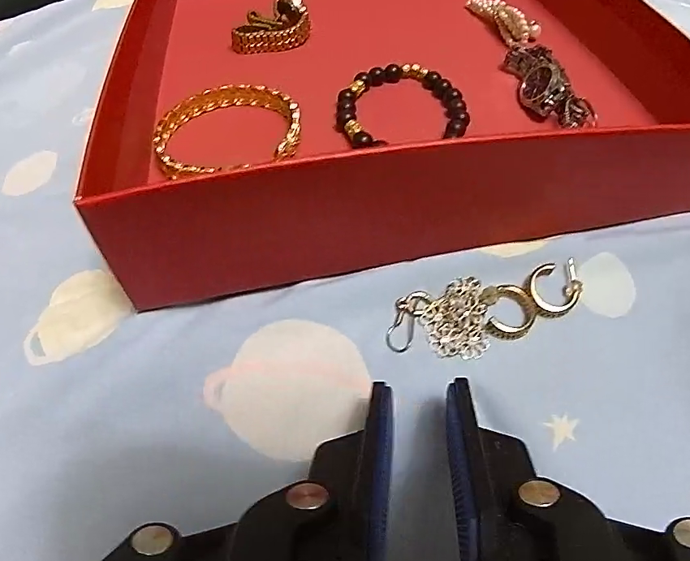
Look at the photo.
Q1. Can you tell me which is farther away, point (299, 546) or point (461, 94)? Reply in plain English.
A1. Between point (299, 546) and point (461, 94), the object deeper in the scene is point (461, 94).

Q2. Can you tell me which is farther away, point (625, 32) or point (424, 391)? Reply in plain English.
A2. Between point (625, 32) and point (424, 391), the object deeper in the scene is point (625, 32).

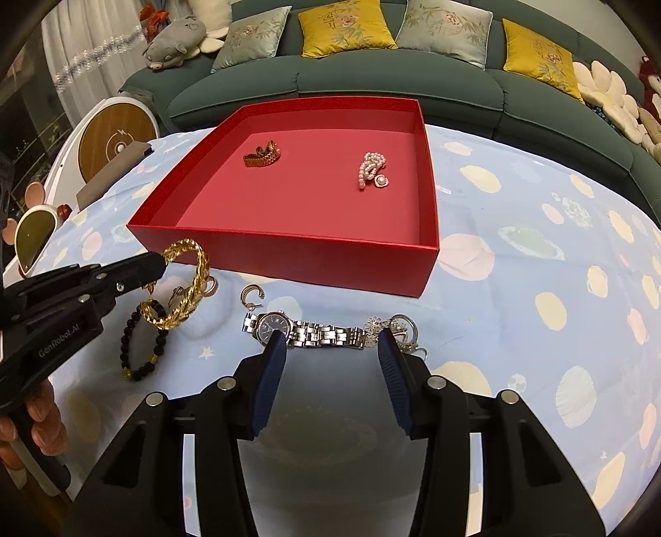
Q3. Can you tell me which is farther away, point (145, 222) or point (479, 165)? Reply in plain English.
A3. Between point (145, 222) and point (479, 165), the object deeper in the scene is point (479, 165).

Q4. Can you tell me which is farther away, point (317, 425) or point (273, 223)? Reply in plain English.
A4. Between point (317, 425) and point (273, 223), the object deeper in the scene is point (273, 223).

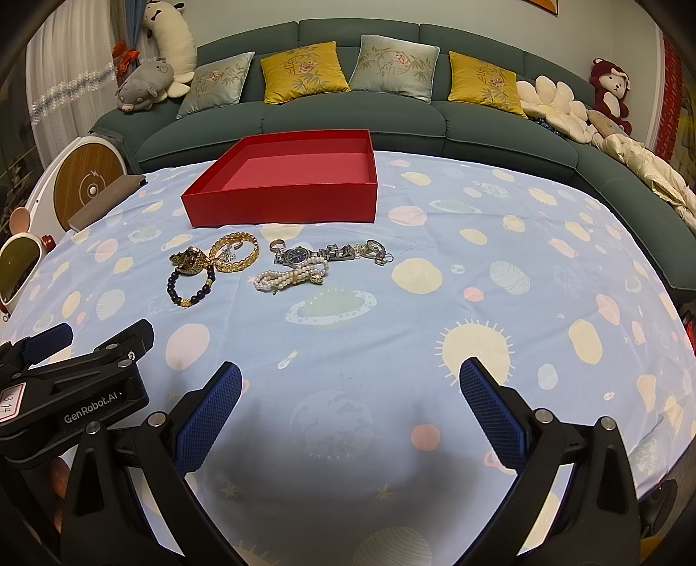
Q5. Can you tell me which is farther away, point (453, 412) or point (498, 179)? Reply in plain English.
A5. Between point (453, 412) and point (498, 179), the object deeper in the scene is point (498, 179).

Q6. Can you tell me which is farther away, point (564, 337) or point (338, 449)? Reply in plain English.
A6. Between point (564, 337) and point (338, 449), the object deeper in the scene is point (564, 337).

